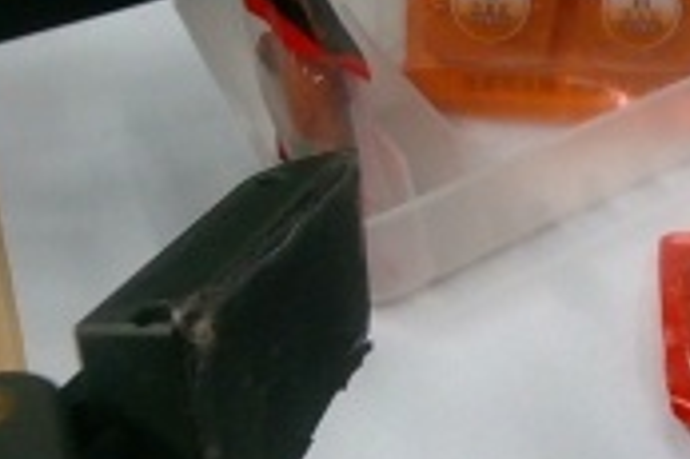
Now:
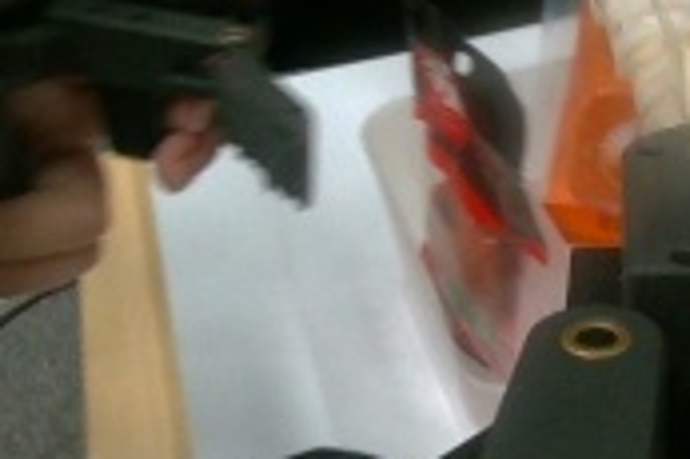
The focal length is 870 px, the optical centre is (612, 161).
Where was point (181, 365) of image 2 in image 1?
[16, 283]
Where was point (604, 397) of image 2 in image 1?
on the gripper
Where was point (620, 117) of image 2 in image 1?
out of view
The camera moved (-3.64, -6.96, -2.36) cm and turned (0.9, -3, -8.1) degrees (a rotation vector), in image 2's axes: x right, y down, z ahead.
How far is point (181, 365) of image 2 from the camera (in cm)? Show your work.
Same point in image 1: (16, 283)
Lens distortion: small
With the camera's turn undone = (16, 283) rotated by (-0.9, 3, 8.1) degrees = (68, 213)
Parallax in y = 213 - 365 = -152 px
Pixels from centre = 213 - 161 = 52 px
Depth = (focal length · move down - pixels from centre · move ahead) / parallax = (870 · (-6.96) - 52 · (-2.36)) / (-152) = (-6055.2 - (-122.72)) / (-152) = -5932.48 / (-152) = 39.0 cm
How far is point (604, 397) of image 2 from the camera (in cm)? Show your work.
Same point in image 1: it moves with the camera, so can't triangulate
Depth ≈ 6.5 cm
